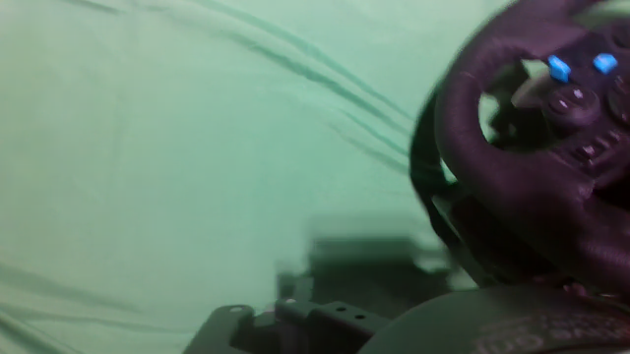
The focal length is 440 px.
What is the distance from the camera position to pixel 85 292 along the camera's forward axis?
0.418m

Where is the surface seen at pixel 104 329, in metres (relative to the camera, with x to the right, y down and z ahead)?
(-0.203, 0.142, 0.420)

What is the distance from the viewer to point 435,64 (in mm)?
419

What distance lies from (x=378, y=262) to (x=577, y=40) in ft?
0.803

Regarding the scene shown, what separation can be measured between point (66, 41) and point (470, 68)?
1.173ft

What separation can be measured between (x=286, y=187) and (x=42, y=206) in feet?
0.743

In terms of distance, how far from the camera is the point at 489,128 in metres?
0.423

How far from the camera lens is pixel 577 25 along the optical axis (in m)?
0.318

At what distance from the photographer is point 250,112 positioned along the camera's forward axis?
1.371ft

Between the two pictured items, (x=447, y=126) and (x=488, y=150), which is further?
(x=447, y=126)

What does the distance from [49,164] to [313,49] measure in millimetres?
267

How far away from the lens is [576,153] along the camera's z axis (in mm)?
261

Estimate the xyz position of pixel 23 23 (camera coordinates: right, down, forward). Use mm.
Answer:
(-276, -144, 412)

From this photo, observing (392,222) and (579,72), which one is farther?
(392,222)

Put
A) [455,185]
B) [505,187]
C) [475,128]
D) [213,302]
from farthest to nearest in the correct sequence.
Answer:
[213,302]
[455,185]
[475,128]
[505,187]

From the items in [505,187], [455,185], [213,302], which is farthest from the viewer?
[213,302]

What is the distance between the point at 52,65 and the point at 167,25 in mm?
113

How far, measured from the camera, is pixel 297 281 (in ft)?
1.395

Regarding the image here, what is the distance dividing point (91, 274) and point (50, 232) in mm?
54

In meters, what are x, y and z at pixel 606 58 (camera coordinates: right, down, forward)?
(0.188, -0.080, 0.294)

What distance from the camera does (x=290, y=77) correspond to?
1.370 ft

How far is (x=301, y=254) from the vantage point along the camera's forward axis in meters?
0.425
